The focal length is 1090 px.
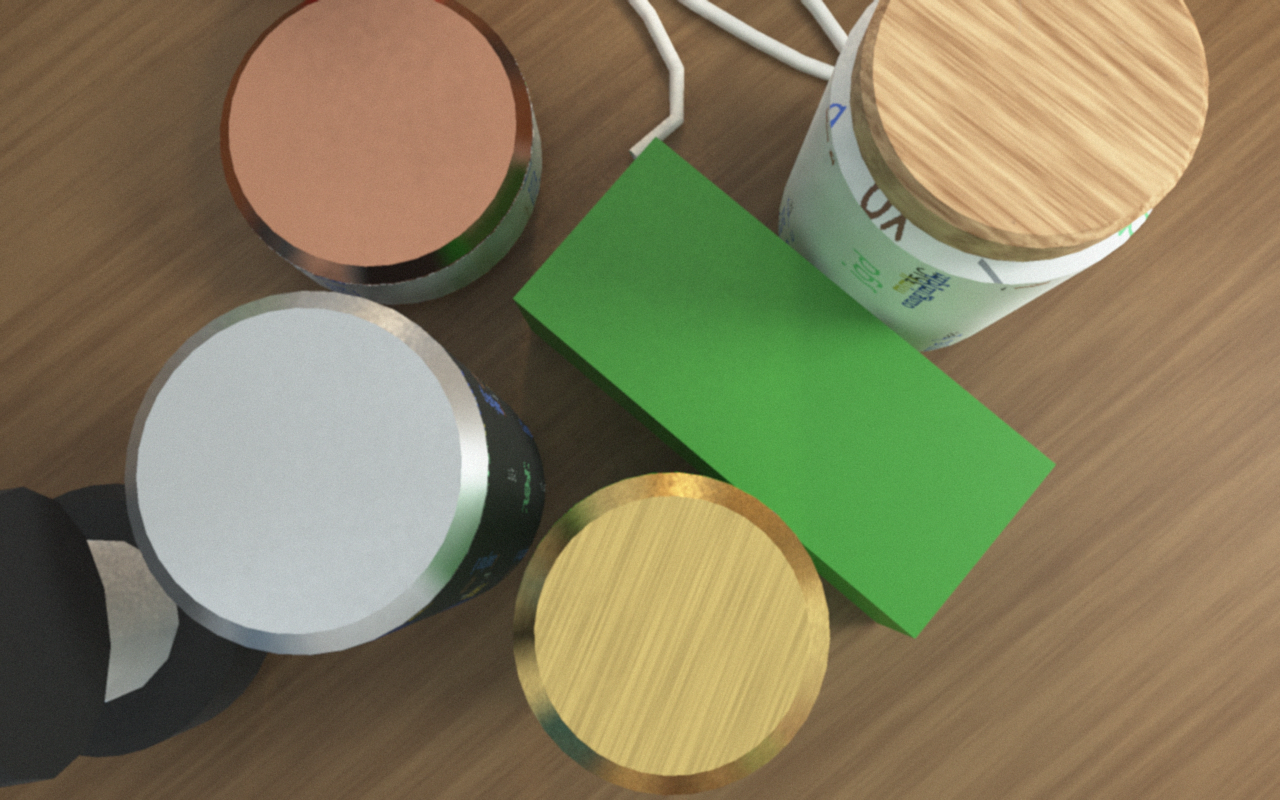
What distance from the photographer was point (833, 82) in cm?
22.9

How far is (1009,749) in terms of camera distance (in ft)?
1.002

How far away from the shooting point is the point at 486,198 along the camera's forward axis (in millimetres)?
289

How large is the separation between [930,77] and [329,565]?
5.67 inches

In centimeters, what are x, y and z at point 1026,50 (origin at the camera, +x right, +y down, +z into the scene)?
(7.4, -6.7, 20.9)

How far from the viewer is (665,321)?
275mm

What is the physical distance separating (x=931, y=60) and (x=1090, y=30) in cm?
3.1

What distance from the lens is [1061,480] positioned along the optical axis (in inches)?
12.37

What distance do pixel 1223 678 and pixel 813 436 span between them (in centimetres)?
14.5

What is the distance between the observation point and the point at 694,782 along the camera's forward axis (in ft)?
0.581

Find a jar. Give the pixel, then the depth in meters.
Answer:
[991, 151], 0.207 meters

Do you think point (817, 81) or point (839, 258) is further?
point (817, 81)

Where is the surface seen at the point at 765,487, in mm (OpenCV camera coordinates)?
(31, 22, 270)

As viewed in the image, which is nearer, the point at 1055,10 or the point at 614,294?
the point at 1055,10

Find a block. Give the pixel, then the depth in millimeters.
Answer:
[782, 388], 273 millimeters

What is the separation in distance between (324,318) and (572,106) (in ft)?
0.508

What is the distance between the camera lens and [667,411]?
0.272m

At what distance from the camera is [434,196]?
289 mm

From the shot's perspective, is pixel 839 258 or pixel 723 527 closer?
pixel 723 527
